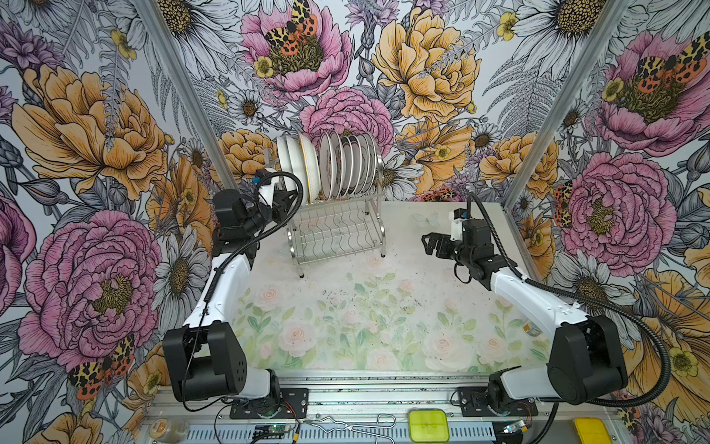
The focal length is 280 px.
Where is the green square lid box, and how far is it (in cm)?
(433, 421), 72.8 cm
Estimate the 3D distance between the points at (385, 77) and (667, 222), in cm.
80.3
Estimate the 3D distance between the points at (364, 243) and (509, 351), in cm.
57.6
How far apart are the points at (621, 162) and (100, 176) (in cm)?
124.6
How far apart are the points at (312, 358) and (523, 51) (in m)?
1.094
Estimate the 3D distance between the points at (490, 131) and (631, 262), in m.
0.579
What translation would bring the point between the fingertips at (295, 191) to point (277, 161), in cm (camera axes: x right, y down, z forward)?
-3.0, -6.7, -6.2
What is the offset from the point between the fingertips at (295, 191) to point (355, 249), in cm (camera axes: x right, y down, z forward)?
15.6, 17.7, 25.3
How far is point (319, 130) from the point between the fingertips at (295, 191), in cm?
34.9
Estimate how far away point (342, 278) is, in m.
1.004
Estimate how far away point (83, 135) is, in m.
0.569
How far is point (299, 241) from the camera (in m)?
1.082
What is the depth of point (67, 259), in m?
0.540
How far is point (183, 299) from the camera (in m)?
0.883
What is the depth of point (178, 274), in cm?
86.0
